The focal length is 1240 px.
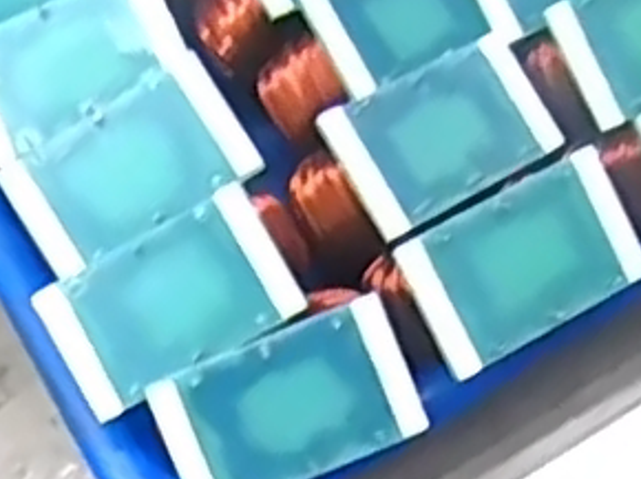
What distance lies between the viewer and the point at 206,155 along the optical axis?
267 millimetres

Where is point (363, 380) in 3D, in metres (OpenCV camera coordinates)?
(0.009, 0.029, 0.249)

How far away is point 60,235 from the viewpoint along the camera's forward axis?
10.47 inches

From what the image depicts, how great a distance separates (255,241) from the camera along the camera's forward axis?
0.841 feet

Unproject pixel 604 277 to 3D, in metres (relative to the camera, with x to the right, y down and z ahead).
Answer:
(0.060, 0.008, 0.263)

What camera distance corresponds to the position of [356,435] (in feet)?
0.821

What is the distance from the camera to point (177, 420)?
0.806 feet

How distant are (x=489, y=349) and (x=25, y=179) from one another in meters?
0.106

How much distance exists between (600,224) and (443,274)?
0.037 m

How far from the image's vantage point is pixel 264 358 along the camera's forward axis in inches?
9.66

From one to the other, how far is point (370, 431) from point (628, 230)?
71 millimetres

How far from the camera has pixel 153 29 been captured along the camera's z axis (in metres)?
0.277

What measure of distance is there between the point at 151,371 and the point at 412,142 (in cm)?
7.4

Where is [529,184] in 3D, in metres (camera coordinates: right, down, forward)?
(0.044, -0.012, 0.260)

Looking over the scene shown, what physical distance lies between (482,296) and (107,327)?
0.257 feet

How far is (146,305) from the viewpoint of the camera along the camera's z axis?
257 mm

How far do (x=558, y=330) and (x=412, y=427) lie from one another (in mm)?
38

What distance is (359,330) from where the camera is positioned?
24.8 centimetres
